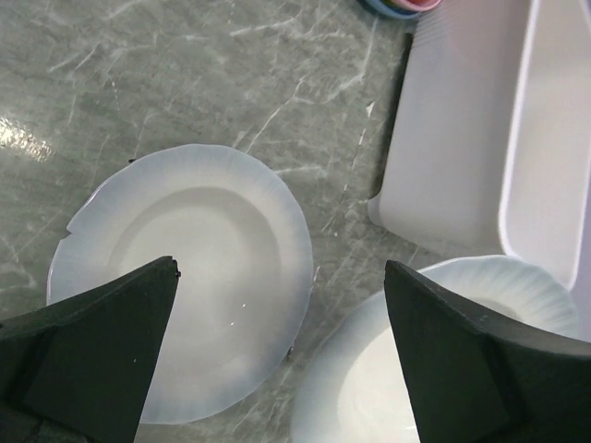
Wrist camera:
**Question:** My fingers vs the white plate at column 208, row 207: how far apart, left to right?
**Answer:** 6.9 centimeters to the left, roughly.

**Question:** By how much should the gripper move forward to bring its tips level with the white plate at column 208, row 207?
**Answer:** Something like 12.5 centimeters.

